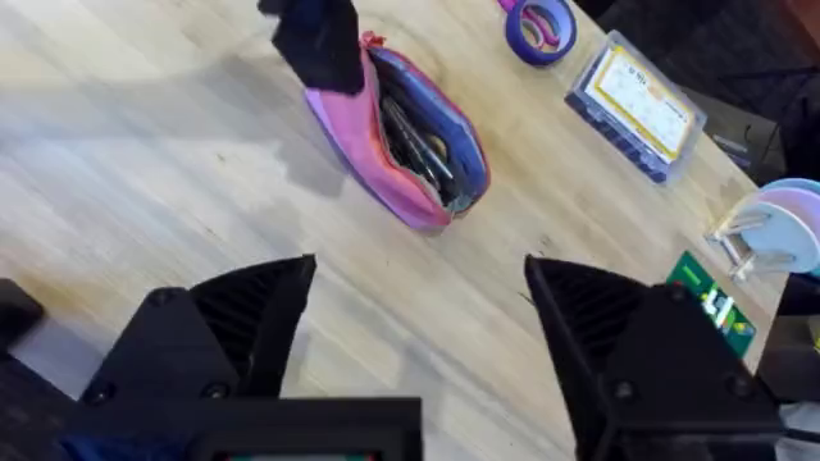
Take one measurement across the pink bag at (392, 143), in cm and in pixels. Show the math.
Physical size ≈ 12.4 cm
Edge pixels: (358, 177), (443, 95)
Size in pixels = sqrt((443 - 358)^2 + (177 - 95)^2) = 118 px
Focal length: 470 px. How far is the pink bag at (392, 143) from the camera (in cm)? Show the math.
Distance = focal length * physical size / size in pixels = 470 * 12.4 / 118 = 49.4 cm
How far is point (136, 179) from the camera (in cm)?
44.6
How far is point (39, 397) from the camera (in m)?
1.071
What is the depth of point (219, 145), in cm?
48.0
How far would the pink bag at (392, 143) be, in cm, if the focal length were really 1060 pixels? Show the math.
Distance = focal length * physical size / size in pixels = 1060 * 12.4 / 118 = 111.4 cm
